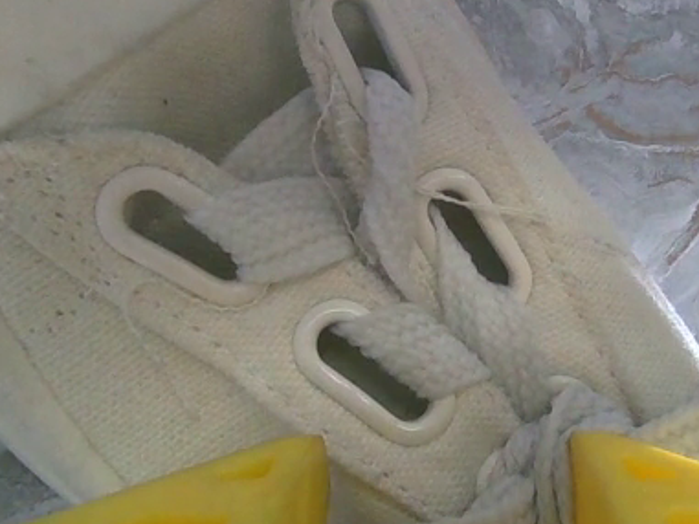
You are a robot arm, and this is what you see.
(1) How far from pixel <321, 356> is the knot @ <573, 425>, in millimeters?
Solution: ~34mm
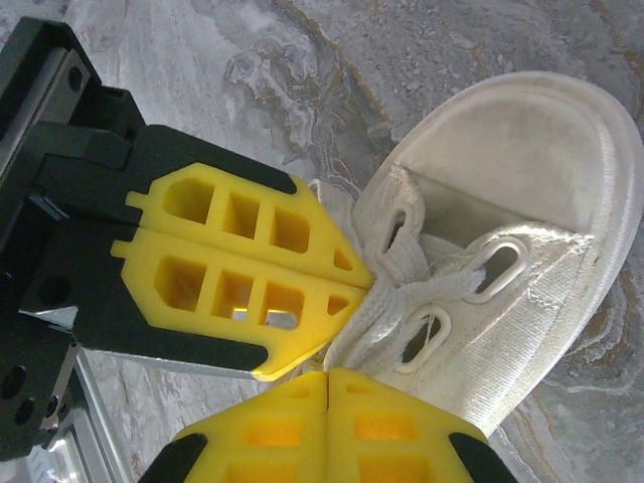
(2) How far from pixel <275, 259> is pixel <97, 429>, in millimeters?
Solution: ~327mm
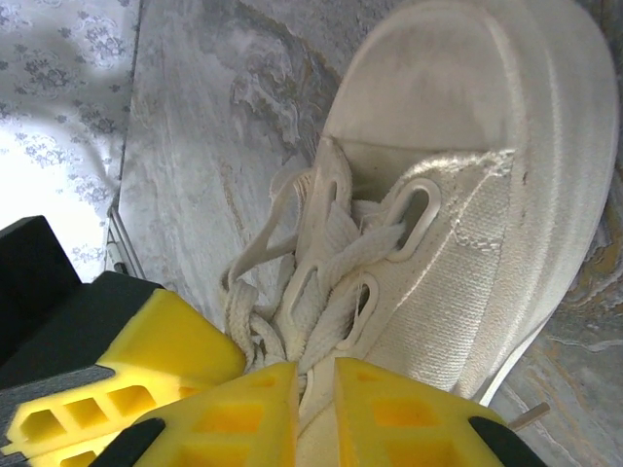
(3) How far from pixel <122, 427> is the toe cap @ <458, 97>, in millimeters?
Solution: ~129mm
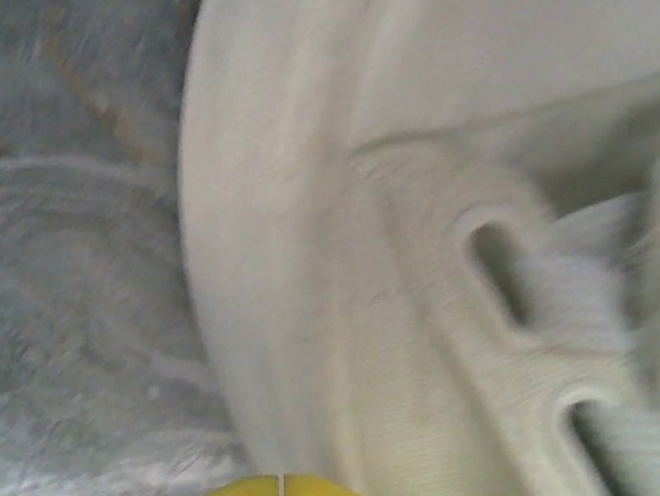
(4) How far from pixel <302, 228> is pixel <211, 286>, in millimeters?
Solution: ~22mm
